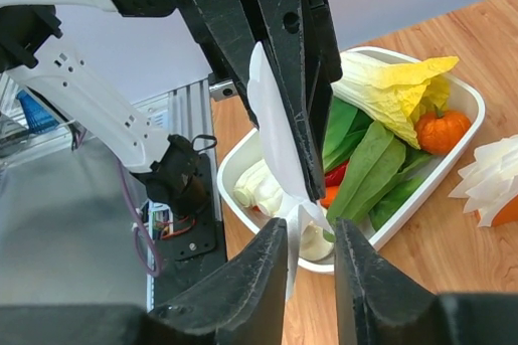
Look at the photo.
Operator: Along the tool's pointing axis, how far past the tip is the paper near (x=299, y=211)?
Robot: approximately 0.016 m
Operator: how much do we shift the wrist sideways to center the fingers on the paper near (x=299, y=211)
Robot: right 0.001 m
